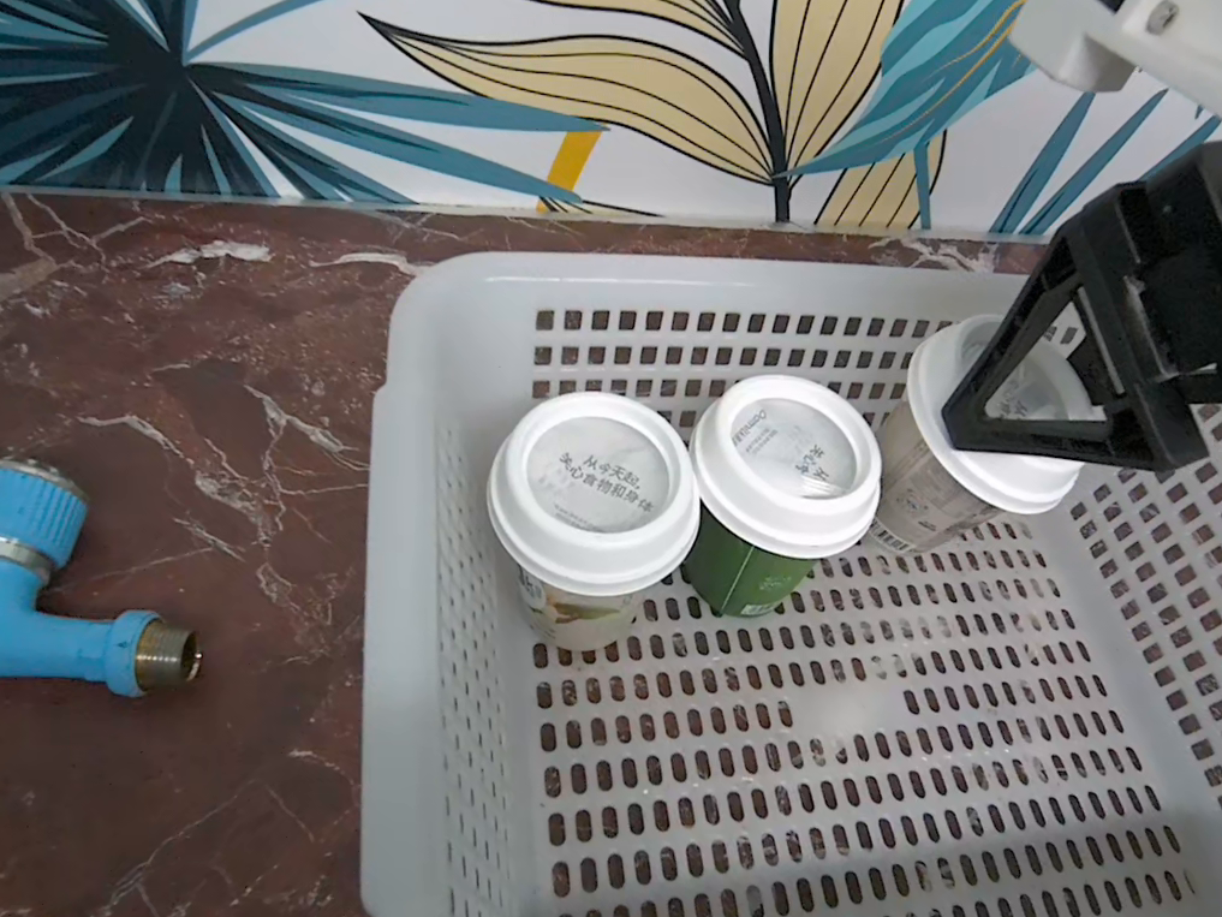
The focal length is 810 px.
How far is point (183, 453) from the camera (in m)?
0.345
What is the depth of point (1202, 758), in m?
0.336
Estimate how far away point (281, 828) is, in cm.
27.3
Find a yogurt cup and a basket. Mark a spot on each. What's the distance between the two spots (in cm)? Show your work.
Yogurt cup: pixel (594, 510), depth ~ 26.7 cm
Basket: pixel (1139, 745), depth ~ 34.8 cm
Gap across the image ~ 24.7 cm
Depth gap = 34.8 - 26.7 = 8.1 cm
Distance = sqrt(gap across the image**2 + depth gap**2) = sqrt(24.7**2 + 8.1**2) = 26.0 cm
